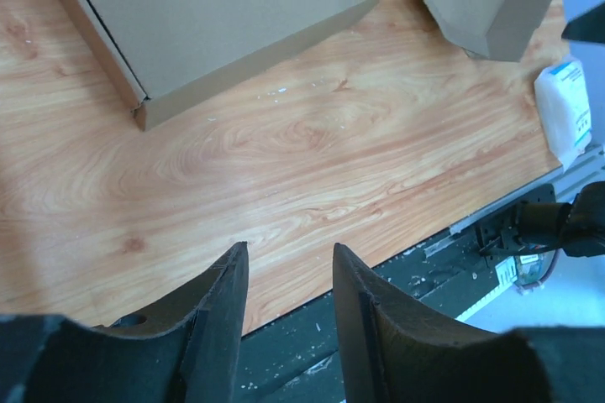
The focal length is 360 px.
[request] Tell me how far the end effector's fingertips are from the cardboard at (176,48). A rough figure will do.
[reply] 0.18 m.
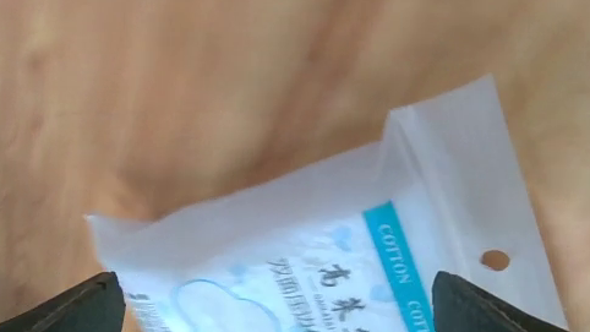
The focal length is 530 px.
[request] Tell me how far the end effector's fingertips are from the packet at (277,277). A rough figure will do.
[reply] 0.04 m.
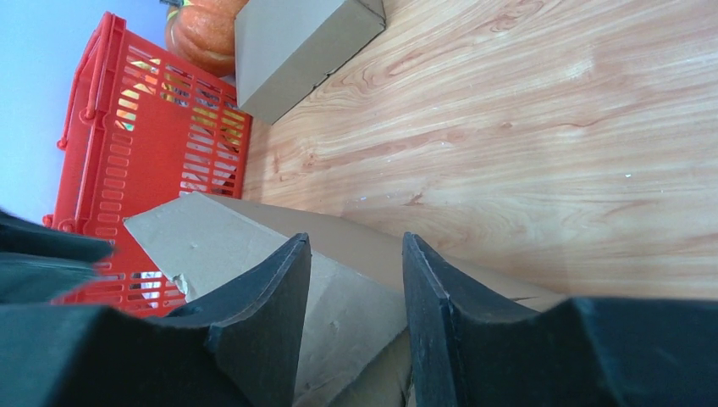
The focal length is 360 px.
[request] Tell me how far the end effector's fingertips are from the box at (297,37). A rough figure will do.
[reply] 0.39 m.
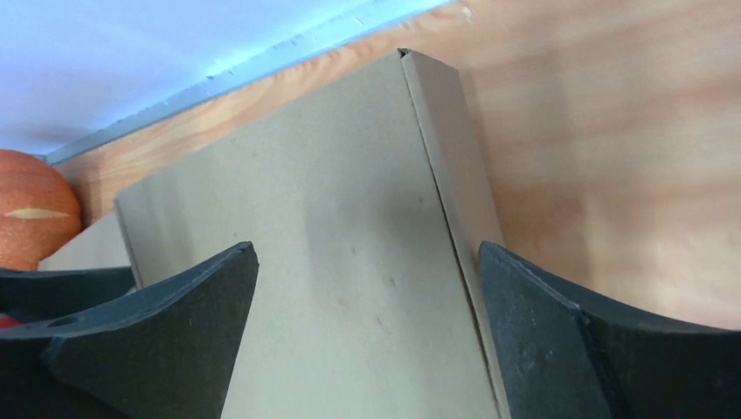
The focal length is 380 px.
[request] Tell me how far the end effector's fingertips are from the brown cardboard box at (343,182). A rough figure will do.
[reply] 0.04 m.
